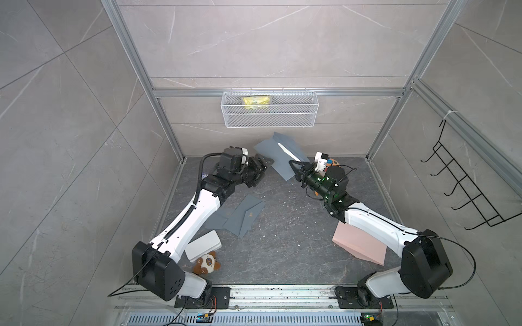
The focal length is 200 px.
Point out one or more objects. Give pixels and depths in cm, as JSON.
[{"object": "white wire mesh basket", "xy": [289, 111], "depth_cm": 89.9}]
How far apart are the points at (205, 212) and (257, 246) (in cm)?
45.6
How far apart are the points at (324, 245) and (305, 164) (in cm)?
40.9
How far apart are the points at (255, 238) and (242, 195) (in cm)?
24.4
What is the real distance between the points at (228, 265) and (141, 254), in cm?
48.7
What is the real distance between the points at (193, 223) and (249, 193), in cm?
59.0
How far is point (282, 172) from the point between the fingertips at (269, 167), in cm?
5.3
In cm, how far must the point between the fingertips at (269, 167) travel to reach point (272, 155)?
6.1
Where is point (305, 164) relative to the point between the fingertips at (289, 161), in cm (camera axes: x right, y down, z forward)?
5.3, 1.5, -4.1
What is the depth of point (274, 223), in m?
0.95
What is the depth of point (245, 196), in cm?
104.5
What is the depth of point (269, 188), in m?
1.08
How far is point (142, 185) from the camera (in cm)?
89.3
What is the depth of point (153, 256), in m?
0.46
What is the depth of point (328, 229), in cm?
93.3
